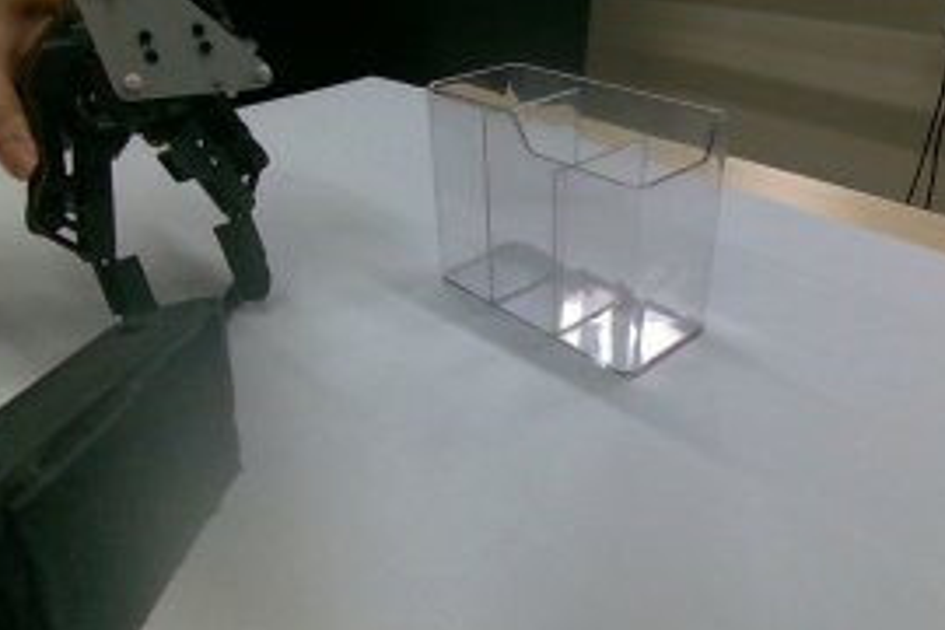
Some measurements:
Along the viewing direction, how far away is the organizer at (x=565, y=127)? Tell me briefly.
In camera coordinates, the organizer at (x=565, y=127) has a depth of 35.7 centimetres.
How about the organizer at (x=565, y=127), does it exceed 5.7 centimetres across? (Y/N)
Y
